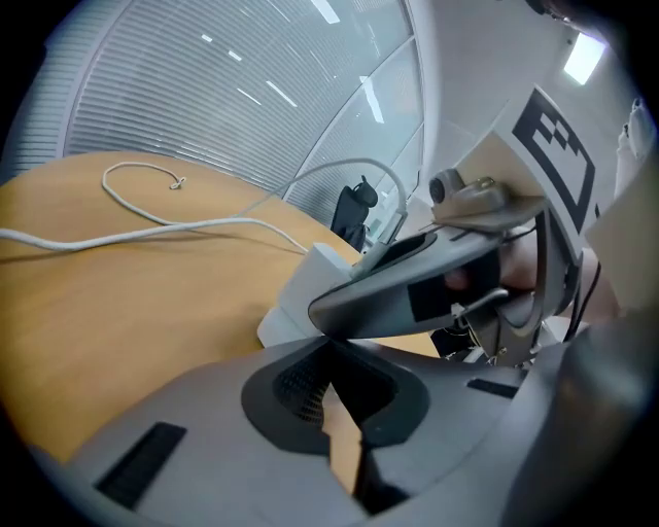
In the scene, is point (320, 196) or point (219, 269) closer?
point (219, 269)

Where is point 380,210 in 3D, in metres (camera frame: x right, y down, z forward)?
(0.789, -0.776, 2.238)

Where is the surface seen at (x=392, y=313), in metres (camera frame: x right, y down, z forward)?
(0.035, 0.029, 0.079)

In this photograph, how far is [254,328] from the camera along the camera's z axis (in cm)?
11.8

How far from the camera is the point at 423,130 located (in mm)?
1418

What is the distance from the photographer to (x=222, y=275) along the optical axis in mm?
143

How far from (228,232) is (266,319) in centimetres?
16.7

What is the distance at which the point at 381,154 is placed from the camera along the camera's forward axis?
1.26 metres

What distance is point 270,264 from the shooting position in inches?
8.45

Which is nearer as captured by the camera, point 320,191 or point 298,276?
point 298,276

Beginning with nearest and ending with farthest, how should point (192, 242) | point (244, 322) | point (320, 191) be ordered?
point (244, 322) < point (192, 242) < point (320, 191)

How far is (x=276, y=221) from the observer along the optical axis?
15.34 inches

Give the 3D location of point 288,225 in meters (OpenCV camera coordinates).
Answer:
(-0.111, -0.099, 0.420)

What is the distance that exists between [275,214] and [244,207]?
0.11 metres

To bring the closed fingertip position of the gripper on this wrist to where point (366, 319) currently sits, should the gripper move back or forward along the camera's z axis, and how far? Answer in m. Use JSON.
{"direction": "back", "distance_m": 0.023}

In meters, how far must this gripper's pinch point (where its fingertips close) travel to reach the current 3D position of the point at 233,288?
0.11

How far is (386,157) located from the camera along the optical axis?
135.3cm

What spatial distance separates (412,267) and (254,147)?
81.9 cm

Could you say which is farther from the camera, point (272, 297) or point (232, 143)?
point (232, 143)

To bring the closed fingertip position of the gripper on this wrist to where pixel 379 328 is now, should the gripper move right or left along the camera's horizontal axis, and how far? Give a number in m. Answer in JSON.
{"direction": "right", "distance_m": 0.022}

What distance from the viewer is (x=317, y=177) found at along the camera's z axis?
3.152 ft

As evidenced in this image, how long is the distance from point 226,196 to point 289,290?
37.2 cm

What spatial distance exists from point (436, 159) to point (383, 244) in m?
3.85

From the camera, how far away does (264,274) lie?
18.7 centimetres

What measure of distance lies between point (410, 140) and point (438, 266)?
2121 mm

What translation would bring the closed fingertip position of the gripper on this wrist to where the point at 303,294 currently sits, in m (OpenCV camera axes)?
(-0.028, -0.027, 0.007)

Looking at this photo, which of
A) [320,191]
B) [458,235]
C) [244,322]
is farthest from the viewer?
[320,191]
